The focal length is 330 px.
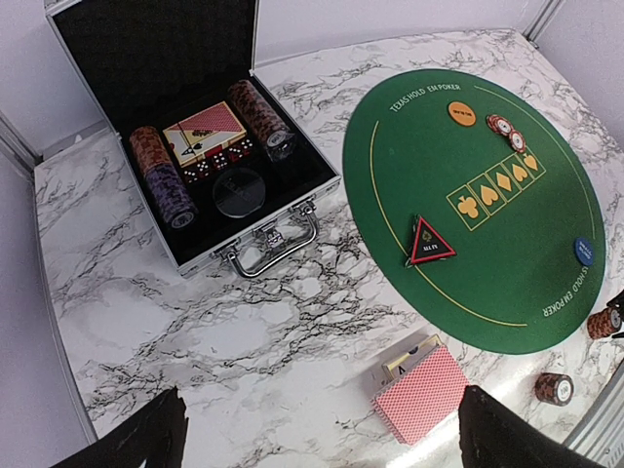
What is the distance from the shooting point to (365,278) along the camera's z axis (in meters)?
0.358

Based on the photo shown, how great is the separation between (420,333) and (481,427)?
279mm

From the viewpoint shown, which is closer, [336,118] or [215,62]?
[215,62]

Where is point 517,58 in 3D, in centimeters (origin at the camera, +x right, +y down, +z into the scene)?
(46.6, -42.7, 59.0)

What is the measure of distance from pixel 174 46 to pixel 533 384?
22.80 inches

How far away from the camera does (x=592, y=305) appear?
0.376 meters

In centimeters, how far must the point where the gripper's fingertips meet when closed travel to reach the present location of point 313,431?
24.4

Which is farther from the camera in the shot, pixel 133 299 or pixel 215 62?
pixel 215 62

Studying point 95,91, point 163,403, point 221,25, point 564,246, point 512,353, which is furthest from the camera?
point 564,246

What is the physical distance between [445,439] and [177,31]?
1.702ft

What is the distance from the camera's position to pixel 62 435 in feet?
0.812

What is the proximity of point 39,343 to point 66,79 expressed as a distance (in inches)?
13.39

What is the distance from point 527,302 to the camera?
0.367 meters

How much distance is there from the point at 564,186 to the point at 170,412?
612 mm

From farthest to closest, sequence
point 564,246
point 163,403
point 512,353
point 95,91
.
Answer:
point 564,246, point 512,353, point 95,91, point 163,403

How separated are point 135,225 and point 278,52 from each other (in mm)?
351

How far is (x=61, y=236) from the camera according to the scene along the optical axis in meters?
0.332

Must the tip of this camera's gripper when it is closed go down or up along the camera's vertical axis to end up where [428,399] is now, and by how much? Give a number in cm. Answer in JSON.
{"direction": "down", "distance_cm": 10.1}

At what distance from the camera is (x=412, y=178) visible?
1.349 feet

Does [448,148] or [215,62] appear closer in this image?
[215,62]

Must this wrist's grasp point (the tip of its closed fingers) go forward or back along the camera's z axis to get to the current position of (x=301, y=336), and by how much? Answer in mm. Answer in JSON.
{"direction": "forward", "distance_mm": 236}

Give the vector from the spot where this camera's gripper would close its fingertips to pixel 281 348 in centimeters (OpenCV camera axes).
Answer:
(-3.8, 5.6, 22.9)

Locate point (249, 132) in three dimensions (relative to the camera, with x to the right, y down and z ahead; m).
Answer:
(-0.085, -0.134, 0.384)

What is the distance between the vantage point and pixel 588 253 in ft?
1.323

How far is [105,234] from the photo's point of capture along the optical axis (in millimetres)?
341

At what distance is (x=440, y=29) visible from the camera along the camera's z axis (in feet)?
1.874

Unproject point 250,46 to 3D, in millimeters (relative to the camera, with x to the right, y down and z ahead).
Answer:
(-84, -240, 352)
